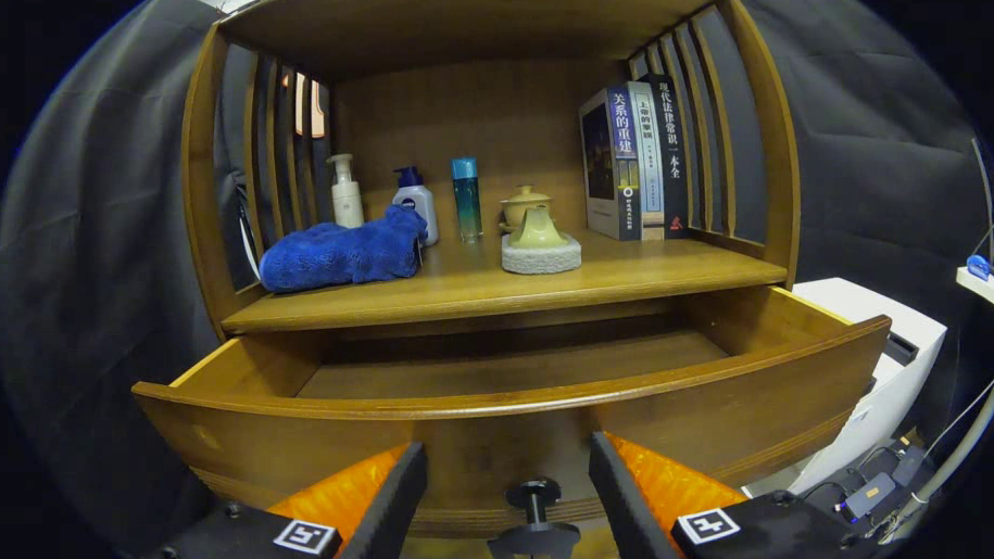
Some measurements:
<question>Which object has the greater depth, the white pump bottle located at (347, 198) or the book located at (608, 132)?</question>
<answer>The white pump bottle.</answer>
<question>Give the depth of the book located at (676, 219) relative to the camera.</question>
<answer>438 mm.</answer>
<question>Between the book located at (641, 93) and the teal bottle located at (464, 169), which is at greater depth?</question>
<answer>The teal bottle.</answer>
